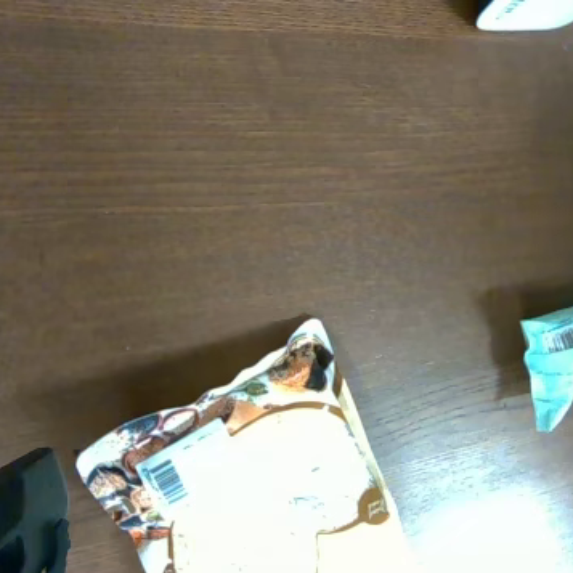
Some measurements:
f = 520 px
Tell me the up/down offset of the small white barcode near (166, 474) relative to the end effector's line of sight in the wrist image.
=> I'd say 13.4cm down.
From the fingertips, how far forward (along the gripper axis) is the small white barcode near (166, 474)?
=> Around 13.0cm to go.
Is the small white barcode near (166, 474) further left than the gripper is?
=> yes
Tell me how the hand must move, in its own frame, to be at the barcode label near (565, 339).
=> Move the gripper 16.9cm right, 12.1cm down and 24.4cm forward.
